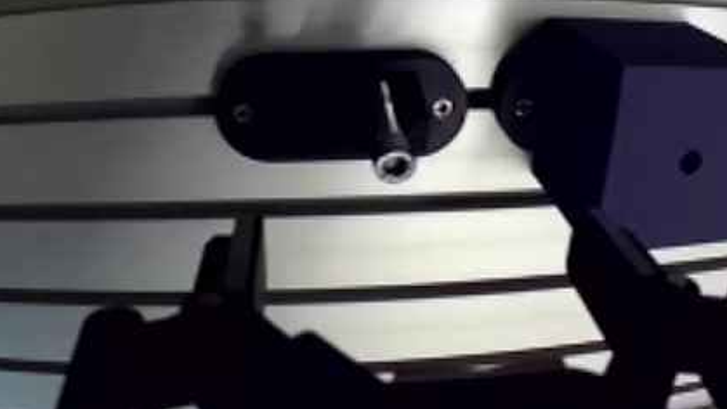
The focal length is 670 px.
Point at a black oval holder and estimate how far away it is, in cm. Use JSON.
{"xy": [301, 106], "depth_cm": 26.4}
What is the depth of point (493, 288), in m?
0.328
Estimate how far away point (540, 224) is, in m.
0.309
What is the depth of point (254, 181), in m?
0.295
